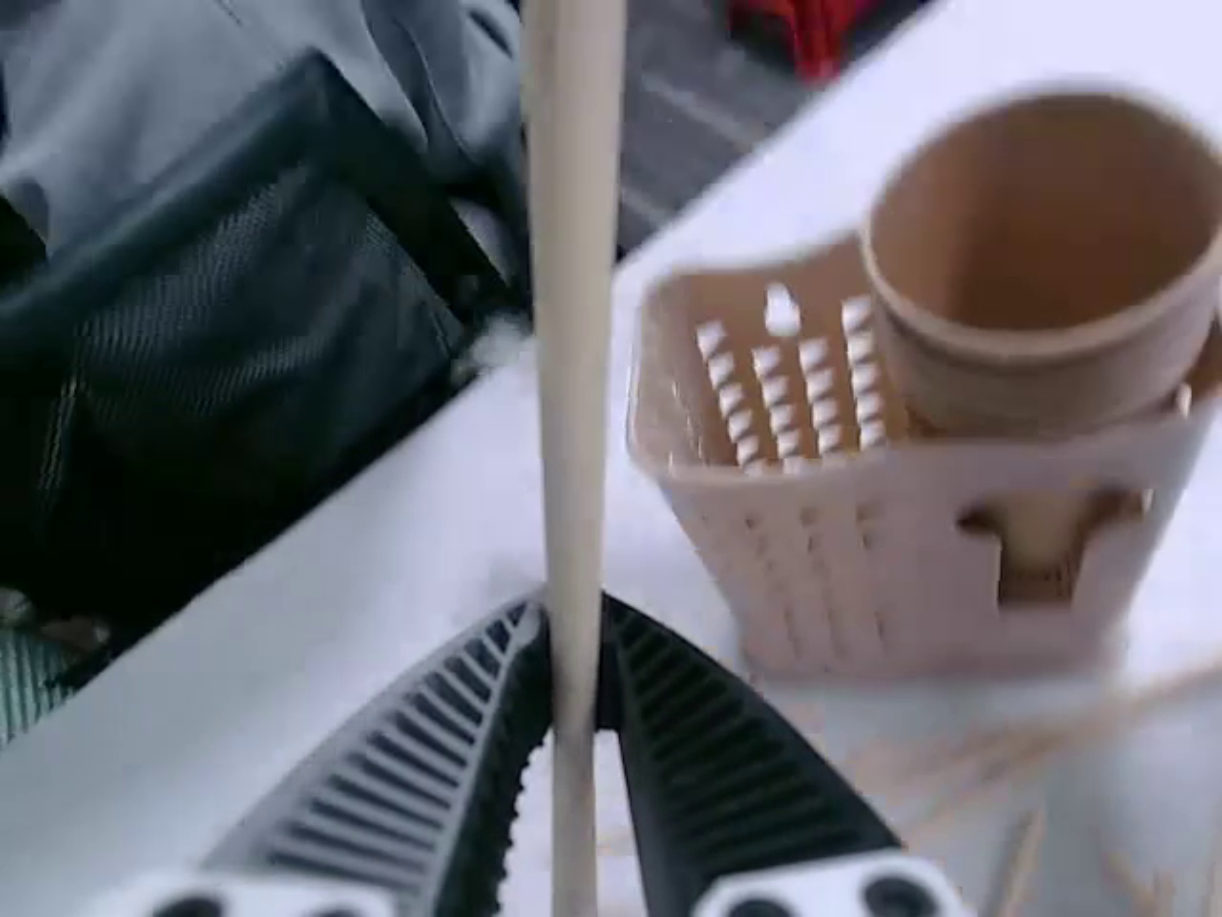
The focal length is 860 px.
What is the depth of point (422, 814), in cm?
8.7
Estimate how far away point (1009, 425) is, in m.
0.207
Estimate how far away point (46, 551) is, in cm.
63.1
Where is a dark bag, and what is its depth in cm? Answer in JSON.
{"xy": [214, 358], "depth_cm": 63.8}
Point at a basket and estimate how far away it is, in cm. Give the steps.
Position in the image: (842, 524)
Edge pixels: (631, 408), (1156, 544)
Size in the image = sqrt((1156 - 631)^2 + (544 - 408)^2) = 542 px
Actual size: about 15.5 cm
Depth = focal length * actual size / size in the image = 860 * 15.5 / 542 = 24.6 cm
